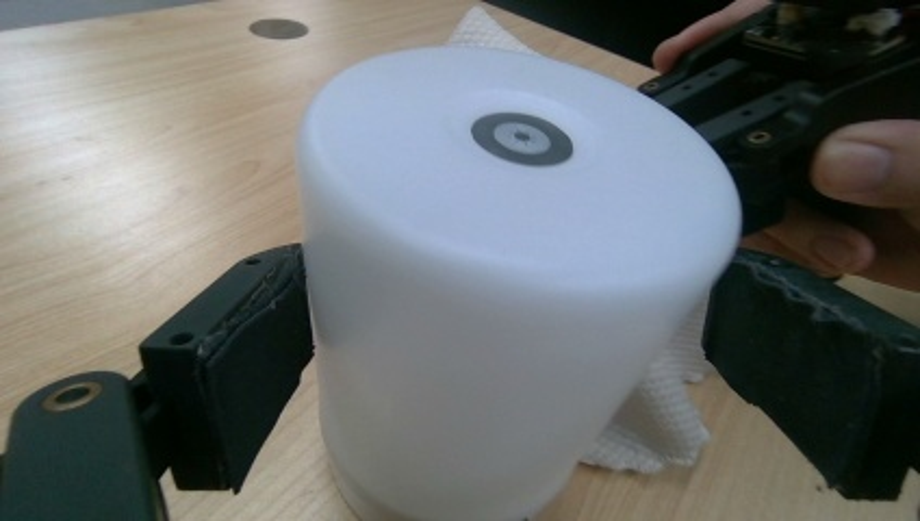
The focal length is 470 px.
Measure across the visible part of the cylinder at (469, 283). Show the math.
True size ≈ 6.7 cm
Opposite edges: (309, 294), (725, 266)
Size in the image = √((725 − 309)² + (294 − 266)²) = 417 px
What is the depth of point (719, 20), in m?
0.172
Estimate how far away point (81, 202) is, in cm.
22.6
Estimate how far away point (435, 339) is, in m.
0.078
